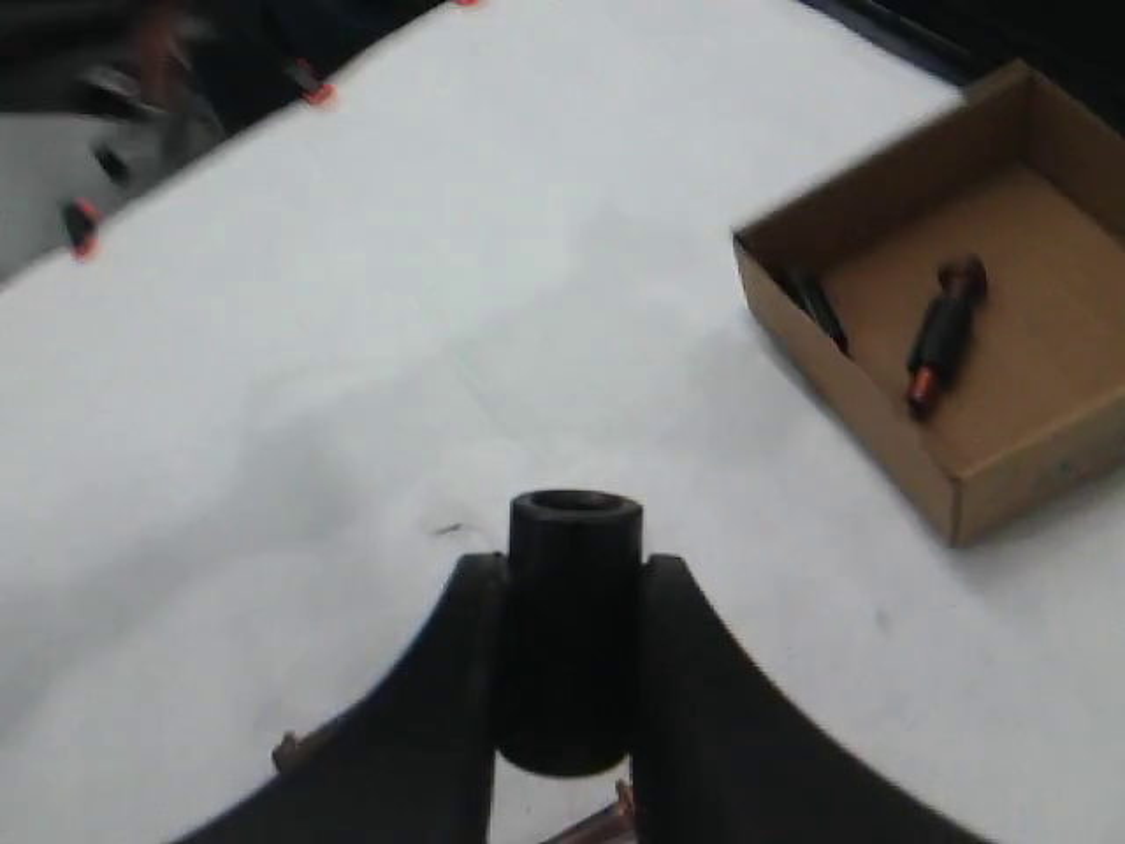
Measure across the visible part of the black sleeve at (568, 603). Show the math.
Physical size ≈ 3.7 cm
Opposite edges: (562, 778), (573, 491)
Size in the image = sqrt((573 - 562)^2 + (778 - 491)^2) = 287 px
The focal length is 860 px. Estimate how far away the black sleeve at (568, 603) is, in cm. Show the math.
Distance from the camera = focal length * physical size / size in the image = 860 * 3.7 / 287 = 11.1 cm
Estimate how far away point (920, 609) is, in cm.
30.8
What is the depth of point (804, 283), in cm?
38.2
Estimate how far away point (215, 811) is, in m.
0.348
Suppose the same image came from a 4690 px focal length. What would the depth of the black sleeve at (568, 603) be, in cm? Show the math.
Distance from the camera = focal length * physical size / size in the image = 4690 * 3.7 / 287 = 60.5 cm
